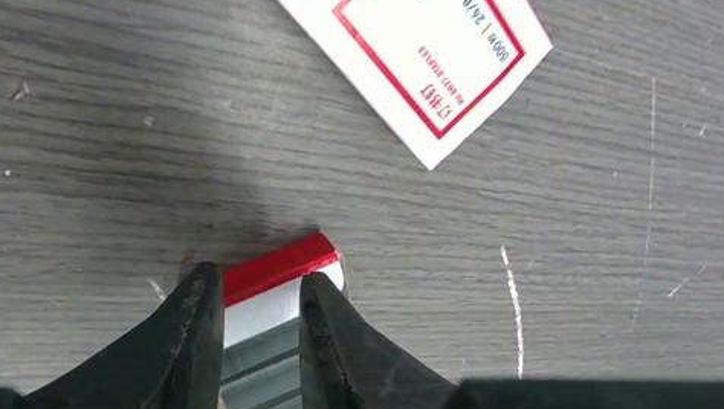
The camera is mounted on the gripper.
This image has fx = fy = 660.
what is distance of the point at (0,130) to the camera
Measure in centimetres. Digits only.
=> 11.5
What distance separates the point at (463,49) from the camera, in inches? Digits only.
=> 5.6
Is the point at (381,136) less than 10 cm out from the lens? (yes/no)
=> No.
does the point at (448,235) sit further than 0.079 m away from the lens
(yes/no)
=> Yes.
